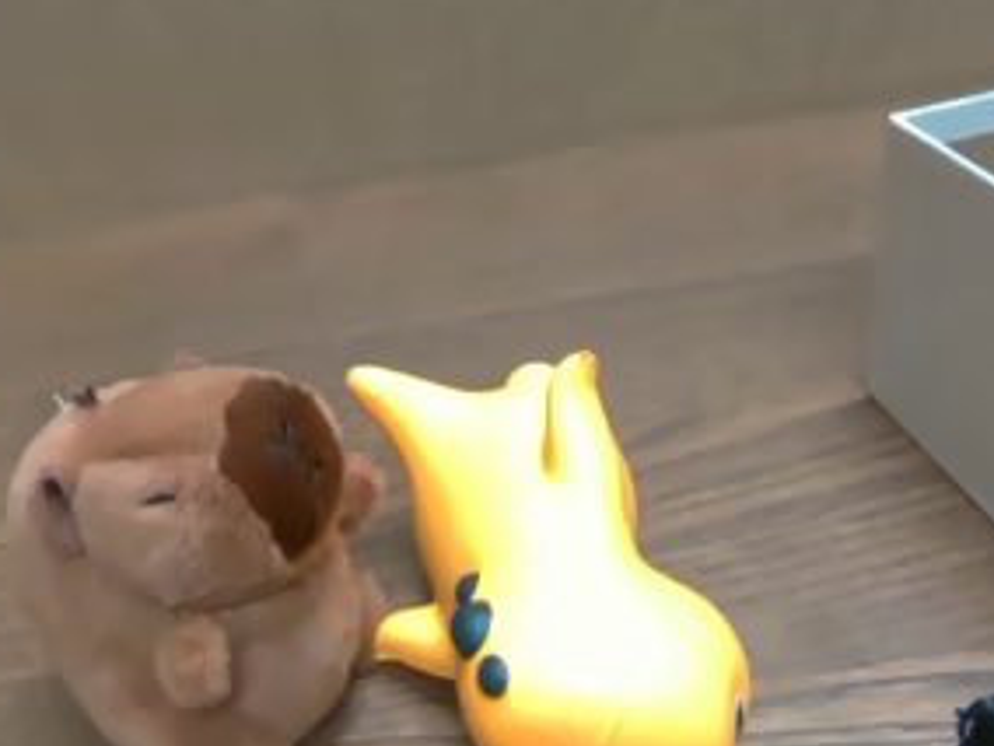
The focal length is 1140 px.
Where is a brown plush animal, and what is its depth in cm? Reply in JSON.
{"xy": [194, 499], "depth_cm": 24.5}
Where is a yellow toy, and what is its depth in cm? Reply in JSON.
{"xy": [589, 660], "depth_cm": 23.6}
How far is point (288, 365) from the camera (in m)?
0.466
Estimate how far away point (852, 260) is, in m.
0.467
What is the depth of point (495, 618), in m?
0.247
